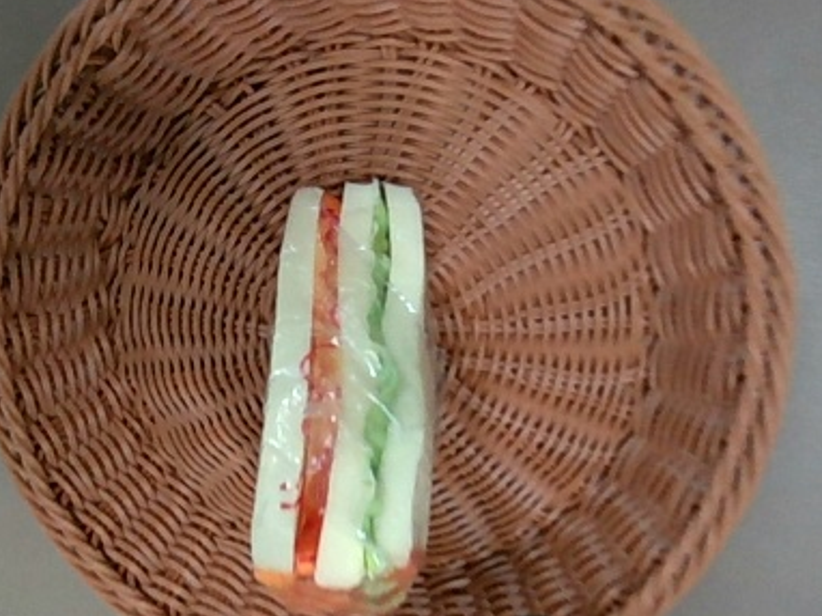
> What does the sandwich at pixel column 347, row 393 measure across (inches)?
Around 2.0 in.
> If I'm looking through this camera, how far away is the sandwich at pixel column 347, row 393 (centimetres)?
Around 25.2 cm.
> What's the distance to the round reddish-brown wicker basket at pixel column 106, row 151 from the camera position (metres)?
Around 0.319 m.
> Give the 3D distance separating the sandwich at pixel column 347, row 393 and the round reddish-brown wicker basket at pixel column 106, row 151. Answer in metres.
Around 0.145 m.
